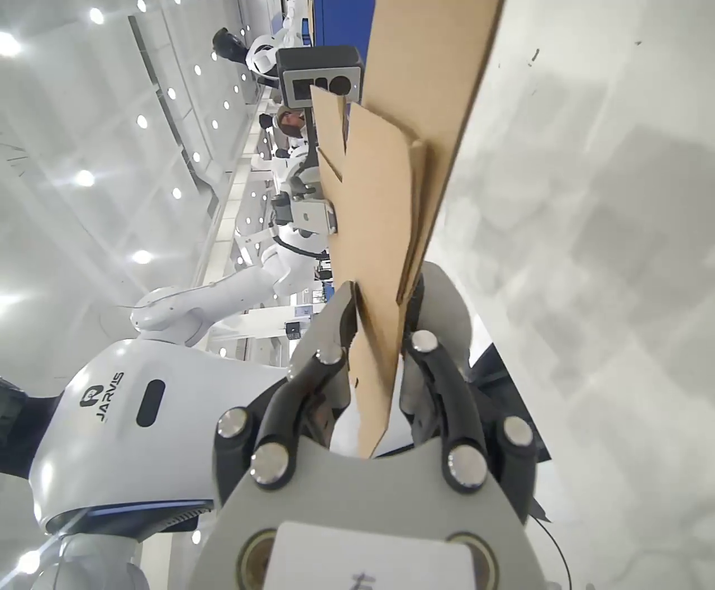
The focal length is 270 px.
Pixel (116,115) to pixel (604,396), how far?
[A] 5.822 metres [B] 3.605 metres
A
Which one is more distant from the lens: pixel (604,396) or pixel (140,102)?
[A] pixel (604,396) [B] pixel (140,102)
B
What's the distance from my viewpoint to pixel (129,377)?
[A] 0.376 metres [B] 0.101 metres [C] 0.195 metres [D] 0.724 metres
A
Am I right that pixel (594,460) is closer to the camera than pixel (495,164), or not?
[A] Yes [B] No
A
